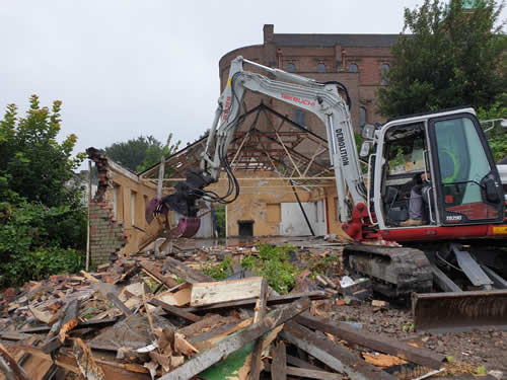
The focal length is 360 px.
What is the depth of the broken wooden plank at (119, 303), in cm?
403.5
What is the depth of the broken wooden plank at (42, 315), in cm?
472.5
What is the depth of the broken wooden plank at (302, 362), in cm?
309.8
